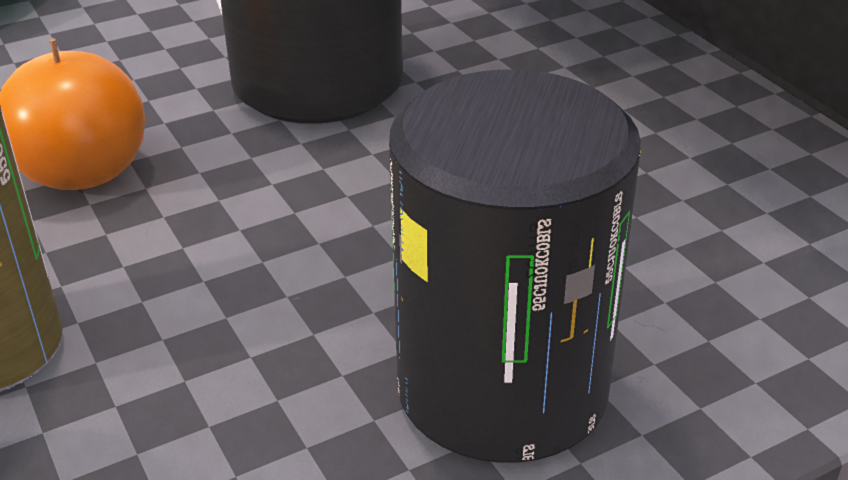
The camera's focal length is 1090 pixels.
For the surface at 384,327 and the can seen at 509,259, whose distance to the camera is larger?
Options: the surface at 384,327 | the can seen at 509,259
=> the surface at 384,327
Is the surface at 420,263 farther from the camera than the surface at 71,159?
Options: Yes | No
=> No
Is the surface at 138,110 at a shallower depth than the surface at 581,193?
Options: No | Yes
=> No
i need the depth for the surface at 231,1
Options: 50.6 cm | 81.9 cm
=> 50.6 cm
